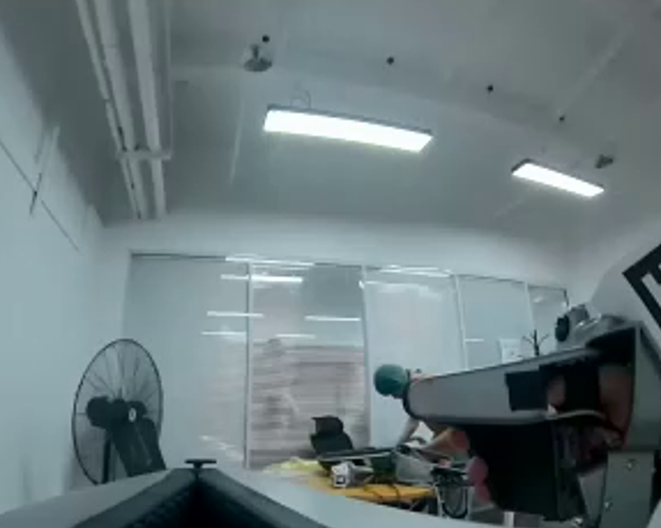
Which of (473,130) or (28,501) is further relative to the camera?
(473,130)

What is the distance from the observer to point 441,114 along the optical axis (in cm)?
325.5

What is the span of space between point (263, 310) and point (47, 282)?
1.765m

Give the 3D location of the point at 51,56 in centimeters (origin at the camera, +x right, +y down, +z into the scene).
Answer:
(-140.9, -124.5, 137.8)

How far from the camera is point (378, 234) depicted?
142.55 inches

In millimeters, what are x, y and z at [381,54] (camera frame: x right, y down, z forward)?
(507, -1699, 2831)

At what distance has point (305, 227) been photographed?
3333 mm

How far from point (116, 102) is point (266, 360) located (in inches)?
85.50

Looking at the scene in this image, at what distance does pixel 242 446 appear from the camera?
243.2 centimetres

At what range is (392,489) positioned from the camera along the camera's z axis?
1.409 meters

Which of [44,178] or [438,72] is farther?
[438,72]

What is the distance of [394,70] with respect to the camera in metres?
3.011

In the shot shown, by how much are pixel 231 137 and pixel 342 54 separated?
125.7 cm

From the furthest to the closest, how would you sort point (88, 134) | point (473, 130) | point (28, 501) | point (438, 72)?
point (473, 130) → point (438, 72) → point (88, 134) → point (28, 501)

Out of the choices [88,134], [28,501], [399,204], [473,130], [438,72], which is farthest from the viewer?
[399,204]

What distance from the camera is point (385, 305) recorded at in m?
3.388

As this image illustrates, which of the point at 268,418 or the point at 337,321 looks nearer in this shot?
the point at 268,418

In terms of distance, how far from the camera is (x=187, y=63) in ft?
7.572

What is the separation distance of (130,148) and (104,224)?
3.425 ft

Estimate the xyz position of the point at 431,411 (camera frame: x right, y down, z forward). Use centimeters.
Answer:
(6.1, 8.1, 19.9)

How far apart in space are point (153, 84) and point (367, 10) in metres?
1.744

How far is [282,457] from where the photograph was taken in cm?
252.6

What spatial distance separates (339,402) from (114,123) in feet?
8.800
